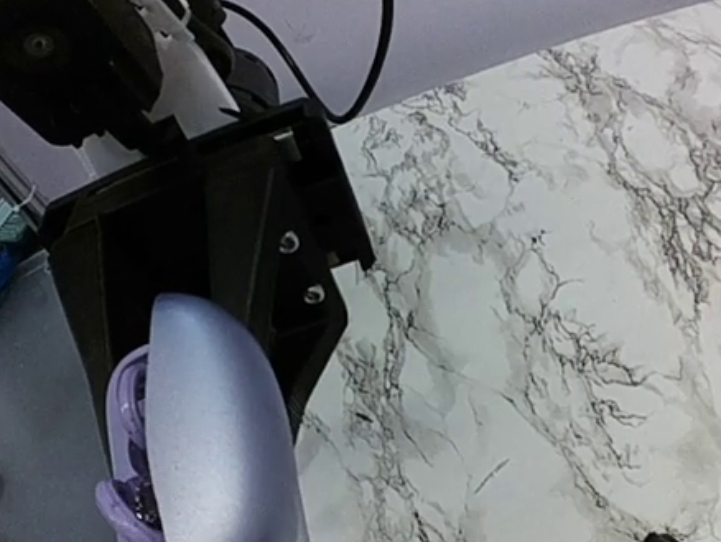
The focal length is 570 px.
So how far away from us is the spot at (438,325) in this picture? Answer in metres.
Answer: About 0.401 m from the camera.
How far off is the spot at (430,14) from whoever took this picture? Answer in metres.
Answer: The camera is 0.594 m from the spot at (430,14).
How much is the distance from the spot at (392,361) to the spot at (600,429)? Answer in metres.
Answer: Around 0.151 m, point to point.
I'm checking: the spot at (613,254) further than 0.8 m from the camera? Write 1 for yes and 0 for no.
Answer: 0
